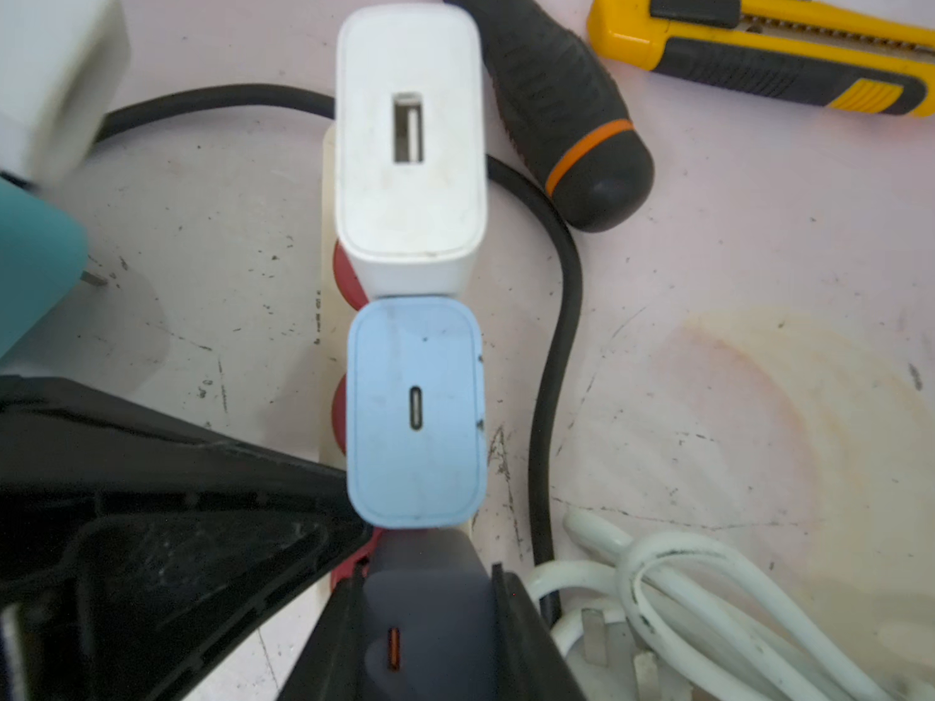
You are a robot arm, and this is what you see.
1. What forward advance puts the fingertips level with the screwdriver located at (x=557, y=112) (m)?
0.098 metres
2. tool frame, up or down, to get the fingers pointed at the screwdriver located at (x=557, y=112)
up
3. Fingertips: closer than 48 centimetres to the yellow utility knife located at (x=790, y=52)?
yes
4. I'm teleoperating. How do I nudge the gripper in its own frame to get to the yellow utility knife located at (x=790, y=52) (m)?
right by 0.134 metres, then up by 0.112 metres, then forward by 0.124 metres
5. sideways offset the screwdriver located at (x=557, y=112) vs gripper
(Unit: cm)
right by 4.4 centimetres
